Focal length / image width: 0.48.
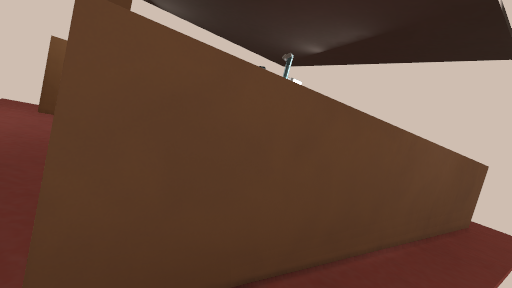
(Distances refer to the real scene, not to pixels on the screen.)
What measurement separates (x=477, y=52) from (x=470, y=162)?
169.5 cm

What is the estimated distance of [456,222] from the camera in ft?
9.089

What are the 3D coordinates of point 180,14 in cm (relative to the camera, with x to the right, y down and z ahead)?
(-138.7, -237.9, 467.2)

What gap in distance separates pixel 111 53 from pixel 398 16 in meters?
3.310

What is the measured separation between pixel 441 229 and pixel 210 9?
4247mm

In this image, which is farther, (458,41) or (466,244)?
(458,41)

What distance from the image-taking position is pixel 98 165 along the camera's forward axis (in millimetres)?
607

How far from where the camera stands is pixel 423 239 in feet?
7.217

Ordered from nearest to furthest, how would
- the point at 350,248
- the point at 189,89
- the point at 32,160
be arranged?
the point at 189,89 < the point at 350,248 < the point at 32,160

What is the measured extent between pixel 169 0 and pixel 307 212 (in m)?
4.332

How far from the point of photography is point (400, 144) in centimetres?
154.3

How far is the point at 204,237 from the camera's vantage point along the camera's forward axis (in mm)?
834

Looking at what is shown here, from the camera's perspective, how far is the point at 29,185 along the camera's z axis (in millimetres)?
1364

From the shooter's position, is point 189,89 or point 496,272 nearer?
point 189,89

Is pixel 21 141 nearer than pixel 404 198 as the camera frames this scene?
No

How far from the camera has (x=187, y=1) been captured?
4006 millimetres

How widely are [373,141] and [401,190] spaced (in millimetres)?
597

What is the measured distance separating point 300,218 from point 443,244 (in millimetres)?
1874

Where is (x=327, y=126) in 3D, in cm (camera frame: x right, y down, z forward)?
(30.6, -7.5, 108.9)

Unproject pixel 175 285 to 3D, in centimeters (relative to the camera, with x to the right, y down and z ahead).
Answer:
(-25.6, 45.0, 80.8)

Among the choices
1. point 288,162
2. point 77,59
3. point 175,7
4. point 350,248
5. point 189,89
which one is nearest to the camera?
point 77,59

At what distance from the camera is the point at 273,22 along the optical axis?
3.976 metres

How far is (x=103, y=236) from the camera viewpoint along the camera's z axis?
648mm
